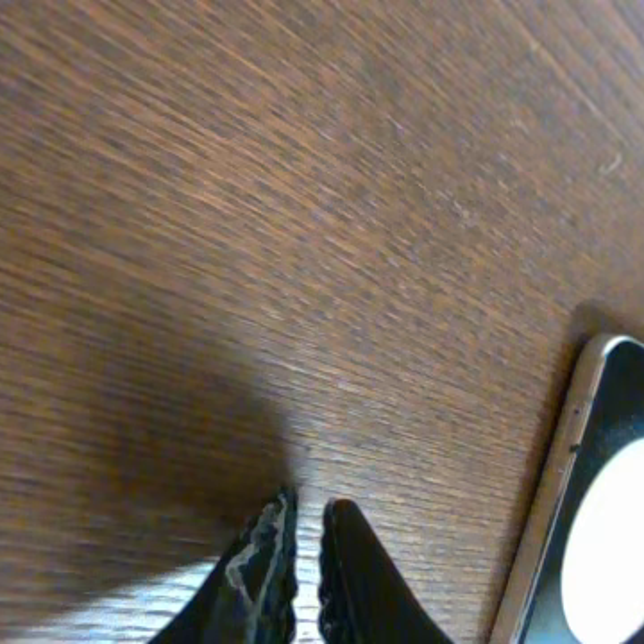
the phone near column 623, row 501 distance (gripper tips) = 9 centimeters
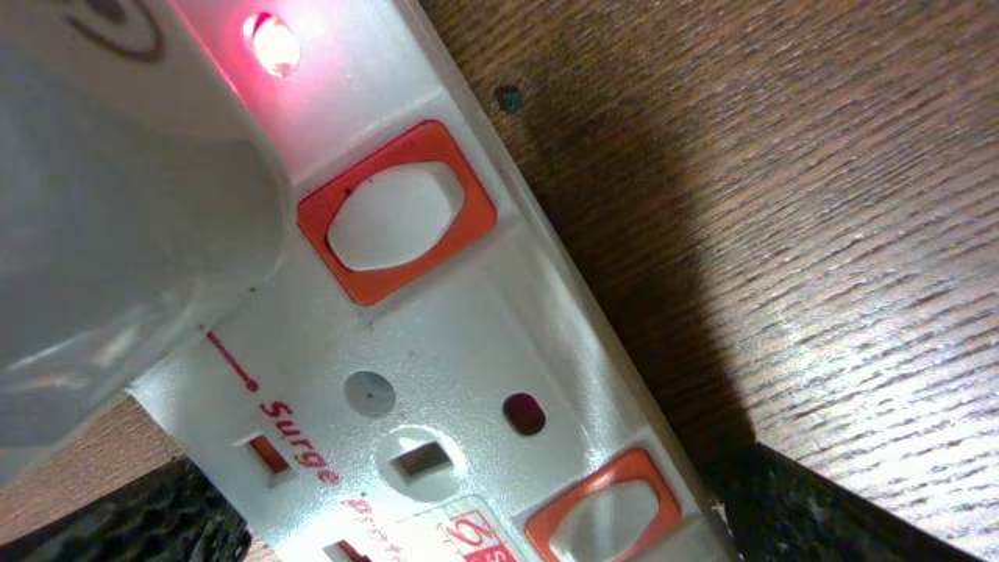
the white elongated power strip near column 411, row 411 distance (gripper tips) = 3 centimeters
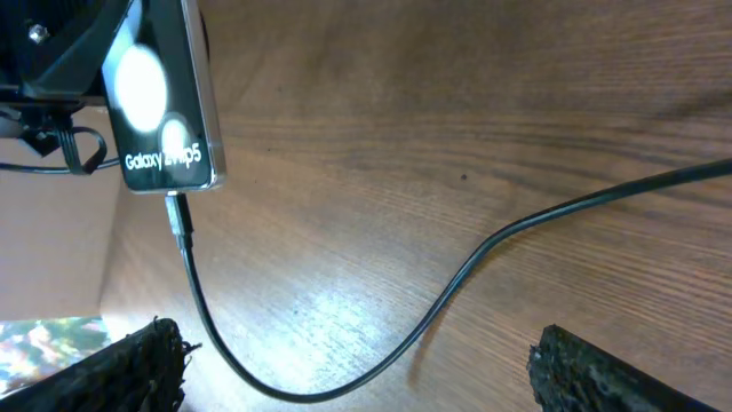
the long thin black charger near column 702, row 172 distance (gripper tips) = 14 centimeters
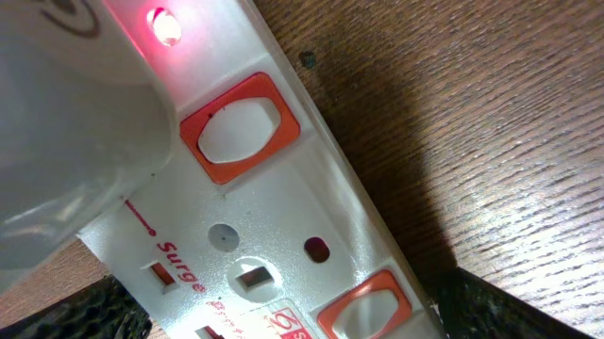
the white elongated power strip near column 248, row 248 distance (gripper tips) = 3 centimeters
